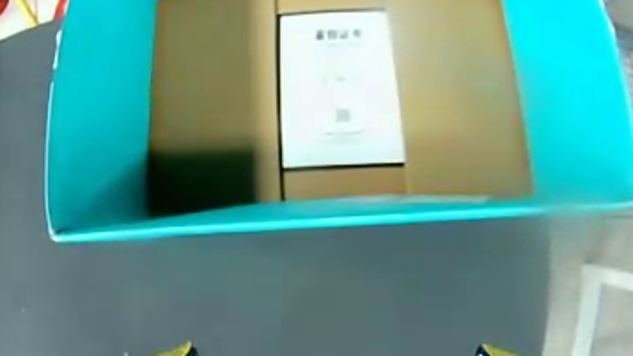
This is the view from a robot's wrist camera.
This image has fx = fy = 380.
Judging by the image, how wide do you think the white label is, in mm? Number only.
114
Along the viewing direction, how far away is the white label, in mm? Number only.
345
